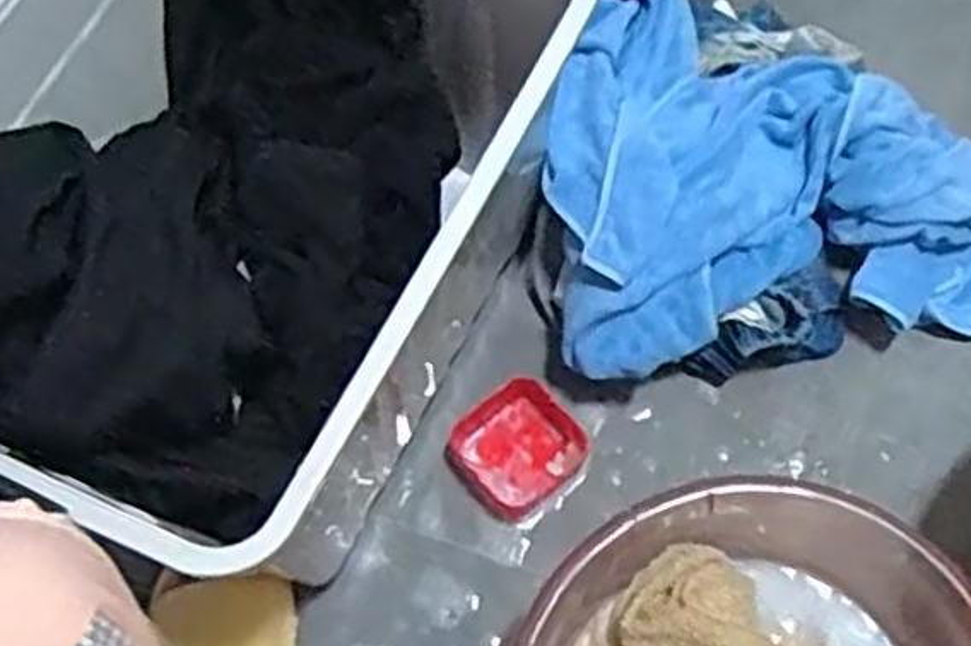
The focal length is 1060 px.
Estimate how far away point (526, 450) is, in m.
0.87
